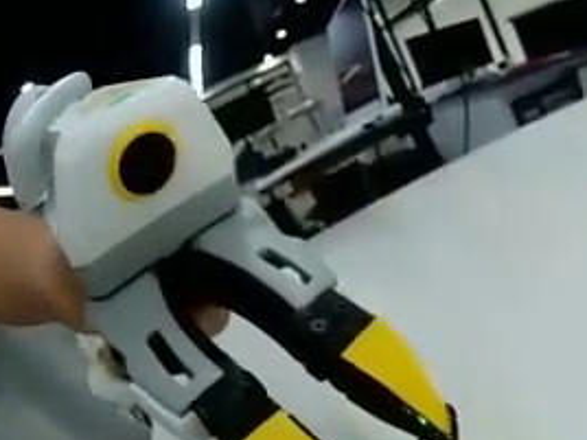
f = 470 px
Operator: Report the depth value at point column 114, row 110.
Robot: 14.8 centimetres, roughly.
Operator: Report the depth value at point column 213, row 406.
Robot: 13.3 centimetres, roughly.
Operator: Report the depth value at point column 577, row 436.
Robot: 13.7 centimetres, roughly.
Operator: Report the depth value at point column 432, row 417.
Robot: 12.6 centimetres, roughly.
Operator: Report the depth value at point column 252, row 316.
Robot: 17.8 centimetres, roughly.
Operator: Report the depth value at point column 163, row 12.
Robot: 337.6 centimetres, roughly.
